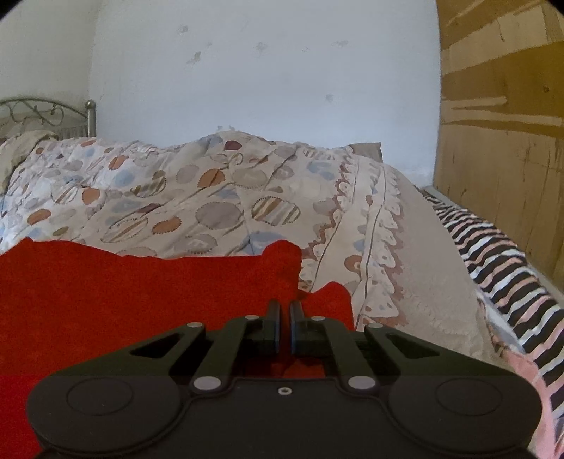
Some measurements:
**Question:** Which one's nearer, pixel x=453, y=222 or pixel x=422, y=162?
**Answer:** pixel x=453, y=222

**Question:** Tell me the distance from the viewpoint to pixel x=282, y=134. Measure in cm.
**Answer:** 132.9

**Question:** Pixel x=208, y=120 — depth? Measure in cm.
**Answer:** 135.8

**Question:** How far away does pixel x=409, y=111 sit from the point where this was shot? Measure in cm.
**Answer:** 114.9

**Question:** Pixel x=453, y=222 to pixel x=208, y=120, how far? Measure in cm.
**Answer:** 135.3

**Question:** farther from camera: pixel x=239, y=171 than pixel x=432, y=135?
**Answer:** No.

